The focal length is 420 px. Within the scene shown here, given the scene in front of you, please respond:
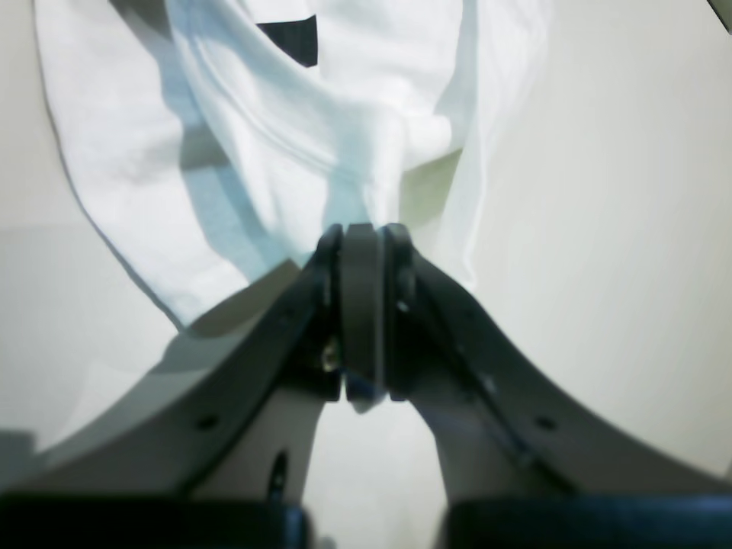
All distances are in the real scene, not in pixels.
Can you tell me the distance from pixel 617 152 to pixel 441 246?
0.188m

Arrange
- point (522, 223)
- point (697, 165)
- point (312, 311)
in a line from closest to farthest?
point (312, 311), point (522, 223), point (697, 165)

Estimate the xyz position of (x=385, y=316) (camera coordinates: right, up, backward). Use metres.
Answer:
(0.005, -0.009, -0.095)

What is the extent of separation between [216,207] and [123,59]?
2.34 inches

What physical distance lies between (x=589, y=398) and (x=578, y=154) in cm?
15.8

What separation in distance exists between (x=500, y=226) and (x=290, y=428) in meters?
0.178

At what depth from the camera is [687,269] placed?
32.5cm

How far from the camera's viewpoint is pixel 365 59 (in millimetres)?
188

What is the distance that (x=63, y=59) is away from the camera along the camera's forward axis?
144 mm

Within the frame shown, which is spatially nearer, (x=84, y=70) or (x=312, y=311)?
(x=312, y=311)

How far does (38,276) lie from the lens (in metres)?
0.135

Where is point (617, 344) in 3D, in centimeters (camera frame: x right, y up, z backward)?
(16.5, -4.6, -26.1)

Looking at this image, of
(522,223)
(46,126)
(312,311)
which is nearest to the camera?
(312,311)

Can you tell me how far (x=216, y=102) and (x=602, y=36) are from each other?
30.7cm

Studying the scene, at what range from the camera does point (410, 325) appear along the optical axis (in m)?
0.090

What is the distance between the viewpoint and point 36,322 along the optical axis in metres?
0.133

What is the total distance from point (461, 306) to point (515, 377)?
0.021 metres

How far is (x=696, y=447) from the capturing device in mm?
294

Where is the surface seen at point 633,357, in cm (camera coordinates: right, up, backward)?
(18.1, -5.7, -26.8)

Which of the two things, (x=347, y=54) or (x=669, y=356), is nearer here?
(x=347, y=54)

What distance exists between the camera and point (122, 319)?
0.144 metres

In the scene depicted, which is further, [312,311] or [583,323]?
[583,323]

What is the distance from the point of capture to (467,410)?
2.65 inches
